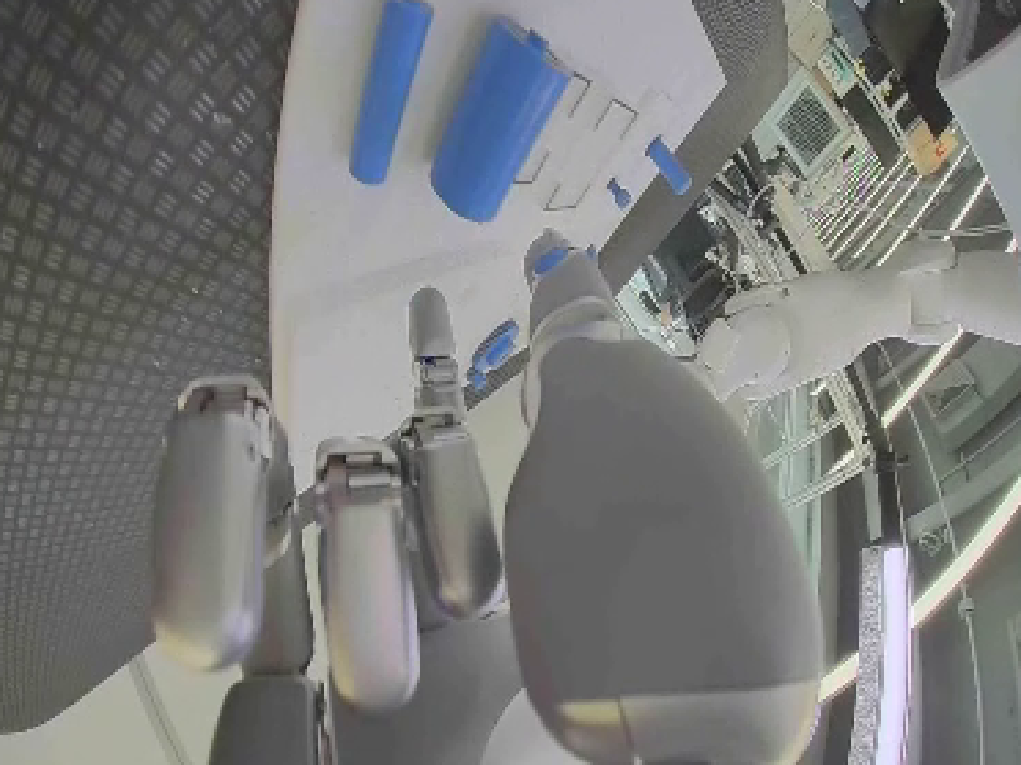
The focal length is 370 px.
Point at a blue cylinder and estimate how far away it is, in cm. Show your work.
Pixel: (514, 83)
Opposite edges: (460, 215), (537, 34)
Span in the image = √((537 − 460)² + (215 − 34)²) = 197 px
Real span ≈ 6.6 cm
Depth = focal length × real span ÷ span in the image = 370 × 6.6 ÷ 197 = 12.4 cm
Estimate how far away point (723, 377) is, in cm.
40.4
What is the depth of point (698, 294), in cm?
173.2
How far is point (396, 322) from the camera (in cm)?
22.7
